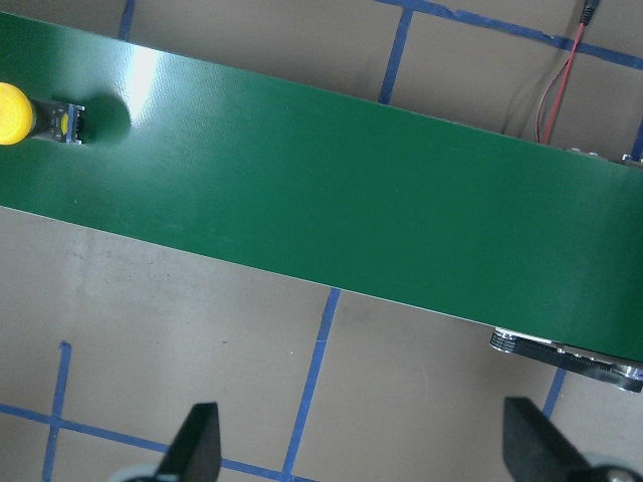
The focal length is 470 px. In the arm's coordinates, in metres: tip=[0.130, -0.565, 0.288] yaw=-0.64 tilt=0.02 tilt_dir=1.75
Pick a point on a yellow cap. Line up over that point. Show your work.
Yellow cap: pixel (16, 110)
Going straight down, the gripper lands at: (344, 286)
Error right in the image ≈ -0.212 m
Error up in the image ≈ 0.134 m
Image right, in the arm's axes = (cos(yaw), sin(yaw)) = (cos(-0.64), sin(-0.64)) = (0.802, -0.597)
Image up, in the arm's axes = (-sin(yaw), cos(yaw)) = (0.597, 0.802)
Move = error right * image right + error up * image up = -0.212 * (0.802, -0.597) + 0.134 * (0.597, 0.802) = (-0.090, 0.234) m
New position = tip + move = (0.130, -0.565) + (-0.090, 0.234) = (0.040, -0.331) m
Distance to move = sqrt((-0.090)^2 + 0.234^2) = 0.251 m
Lined up before the move (within 0.02 m)? 0.251 >= 0.02, so no
